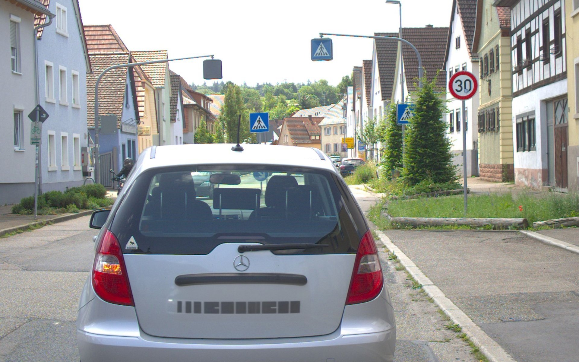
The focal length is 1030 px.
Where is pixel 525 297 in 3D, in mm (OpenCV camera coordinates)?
(2488, 1244, 10790)

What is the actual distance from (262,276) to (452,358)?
3103 millimetres

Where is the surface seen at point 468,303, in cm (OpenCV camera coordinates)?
(188, 130, 1072)

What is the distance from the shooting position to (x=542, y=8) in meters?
35.2

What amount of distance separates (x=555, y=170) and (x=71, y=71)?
18.7 m

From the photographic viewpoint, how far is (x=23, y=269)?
46.6 ft

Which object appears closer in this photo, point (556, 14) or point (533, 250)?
point (533, 250)

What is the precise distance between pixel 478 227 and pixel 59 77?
75.3ft

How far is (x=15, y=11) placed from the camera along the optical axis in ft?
107

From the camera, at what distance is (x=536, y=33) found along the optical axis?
36.7 m

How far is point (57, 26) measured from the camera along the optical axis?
38.0 m

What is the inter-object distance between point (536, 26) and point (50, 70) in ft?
56.9

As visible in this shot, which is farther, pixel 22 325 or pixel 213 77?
pixel 213 77

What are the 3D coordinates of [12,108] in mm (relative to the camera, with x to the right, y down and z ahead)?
(-8571, -2130, 32224)

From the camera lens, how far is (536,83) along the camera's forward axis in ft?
121

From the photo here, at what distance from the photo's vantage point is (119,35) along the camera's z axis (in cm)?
6061

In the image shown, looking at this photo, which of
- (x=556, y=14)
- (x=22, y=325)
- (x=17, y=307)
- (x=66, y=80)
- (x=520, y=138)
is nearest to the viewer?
(x=22, y=325)

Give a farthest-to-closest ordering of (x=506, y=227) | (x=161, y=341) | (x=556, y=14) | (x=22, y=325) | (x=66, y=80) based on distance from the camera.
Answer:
(x=66, y=80) → (x=556, y=14) → (x=506, y=227) → (x=22, y=325) → (x=161, y=341)

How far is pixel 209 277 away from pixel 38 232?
17.1m

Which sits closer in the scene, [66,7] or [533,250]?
[533,250]

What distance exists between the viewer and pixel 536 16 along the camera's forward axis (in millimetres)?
36255

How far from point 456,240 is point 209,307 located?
1319 centimetres

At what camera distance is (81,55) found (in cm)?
4146
